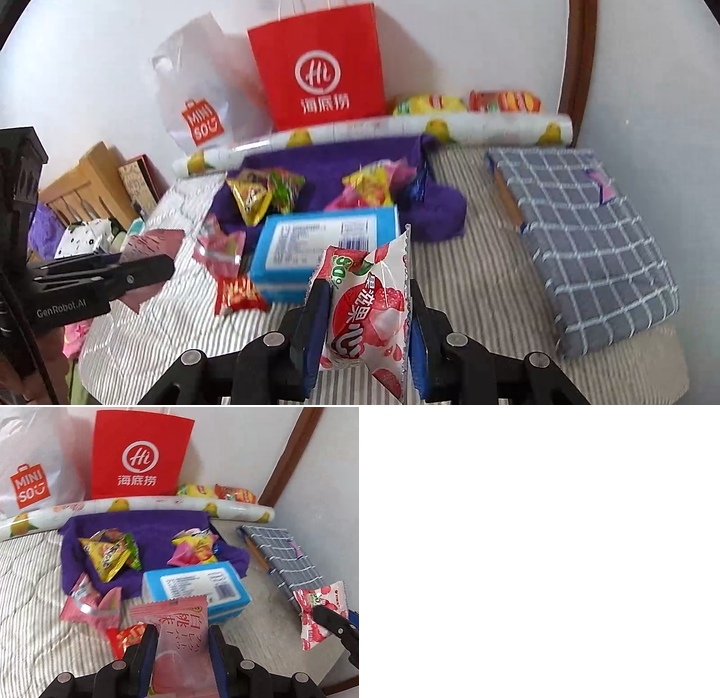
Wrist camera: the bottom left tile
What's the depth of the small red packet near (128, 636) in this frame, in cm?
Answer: 22.0 cm.
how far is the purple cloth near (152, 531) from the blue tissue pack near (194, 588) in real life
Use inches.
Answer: 8.5 in.
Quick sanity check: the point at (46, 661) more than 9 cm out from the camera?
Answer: Yes.
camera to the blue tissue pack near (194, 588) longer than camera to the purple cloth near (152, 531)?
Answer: No.
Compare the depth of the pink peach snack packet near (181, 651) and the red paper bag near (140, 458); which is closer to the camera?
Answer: The pink peach snack packet.
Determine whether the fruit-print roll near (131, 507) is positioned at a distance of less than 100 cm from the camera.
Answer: Yes.
